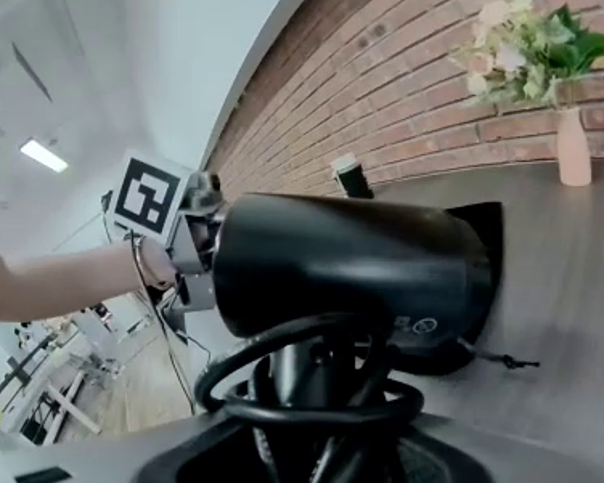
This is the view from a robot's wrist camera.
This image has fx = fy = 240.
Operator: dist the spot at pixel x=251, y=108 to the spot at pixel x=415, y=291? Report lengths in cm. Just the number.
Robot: 148.3
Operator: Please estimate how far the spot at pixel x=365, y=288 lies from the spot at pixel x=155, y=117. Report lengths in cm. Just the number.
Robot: 373.7
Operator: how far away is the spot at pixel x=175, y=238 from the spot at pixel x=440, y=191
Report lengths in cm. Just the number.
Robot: 56.4
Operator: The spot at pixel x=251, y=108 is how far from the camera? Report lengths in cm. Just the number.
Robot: 130.8
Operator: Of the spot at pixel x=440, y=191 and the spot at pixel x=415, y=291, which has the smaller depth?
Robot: spot at pixel x=415, y=291
